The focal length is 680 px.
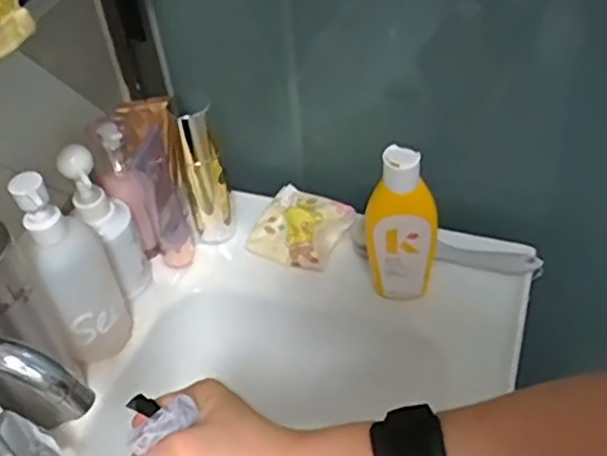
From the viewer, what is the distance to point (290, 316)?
28.82 inches

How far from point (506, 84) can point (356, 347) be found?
311 millimetres

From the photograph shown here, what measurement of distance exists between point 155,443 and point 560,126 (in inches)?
22.31

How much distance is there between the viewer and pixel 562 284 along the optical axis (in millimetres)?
866

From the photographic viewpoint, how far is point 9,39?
0.39 meters

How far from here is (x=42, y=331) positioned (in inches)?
22.99

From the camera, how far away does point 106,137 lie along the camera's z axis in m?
0.67

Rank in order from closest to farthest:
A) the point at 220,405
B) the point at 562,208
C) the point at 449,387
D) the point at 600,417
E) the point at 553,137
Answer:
the point at 600,417, the point at 220,405, the point at 449,387, the point at 553,137, the point at 562,208

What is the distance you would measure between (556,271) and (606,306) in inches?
3.59

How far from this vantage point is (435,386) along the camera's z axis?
2.238 feet

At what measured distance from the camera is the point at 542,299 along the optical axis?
87.6 cm

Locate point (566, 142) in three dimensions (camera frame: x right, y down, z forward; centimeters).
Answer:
(28.8, -9.3, 75.3)

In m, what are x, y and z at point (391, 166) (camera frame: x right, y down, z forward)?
(0.074, -0.051, 0.574)

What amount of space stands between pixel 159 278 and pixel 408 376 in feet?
0.96

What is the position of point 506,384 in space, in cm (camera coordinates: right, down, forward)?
(19.5, 15.0, 65.4)

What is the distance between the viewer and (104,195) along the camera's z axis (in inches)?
26.31

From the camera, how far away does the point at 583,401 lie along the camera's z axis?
33.1 centimetres

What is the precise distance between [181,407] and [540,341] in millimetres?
656

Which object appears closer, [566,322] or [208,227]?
[208,227]

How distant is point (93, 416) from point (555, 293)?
0.57 meters

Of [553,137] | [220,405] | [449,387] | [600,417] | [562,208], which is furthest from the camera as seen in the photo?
[562,208]

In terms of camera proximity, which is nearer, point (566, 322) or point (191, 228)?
point (191, 228)

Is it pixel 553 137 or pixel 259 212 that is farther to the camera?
pixel 259 212
